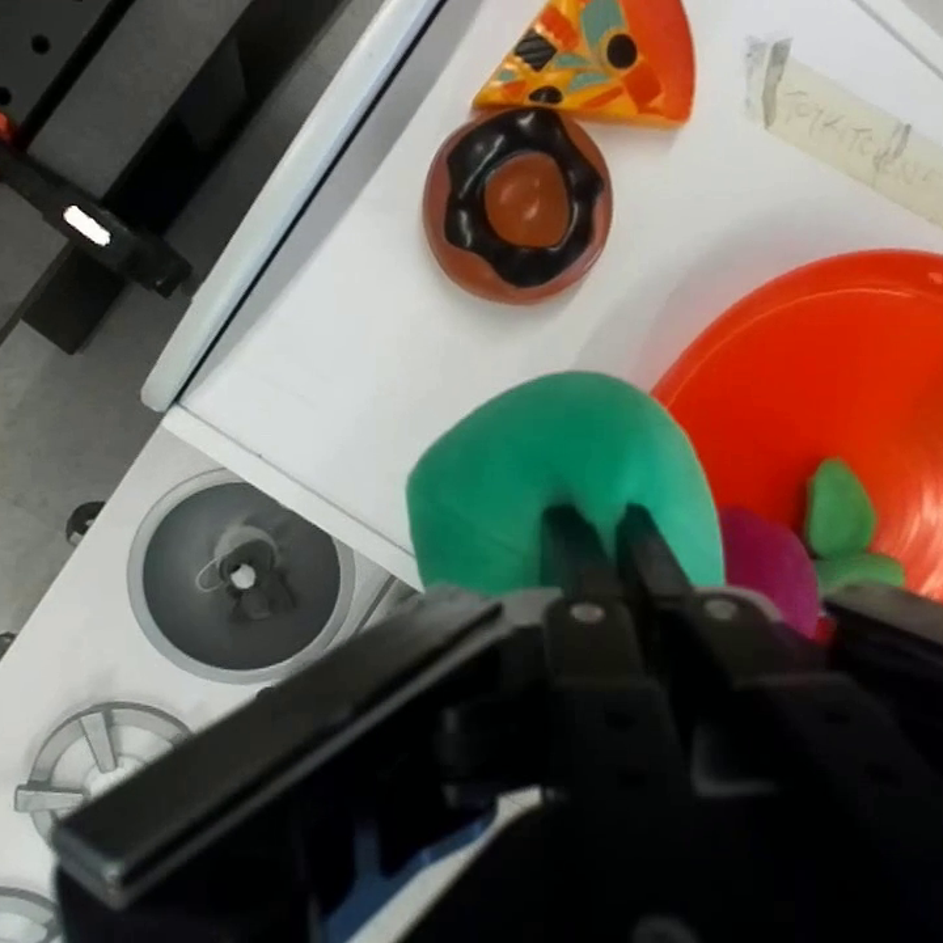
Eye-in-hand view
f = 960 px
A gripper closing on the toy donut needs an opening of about 0.06m.
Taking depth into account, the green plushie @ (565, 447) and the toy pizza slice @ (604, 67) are 0.17m apart.
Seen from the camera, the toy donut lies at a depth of 0.29m.
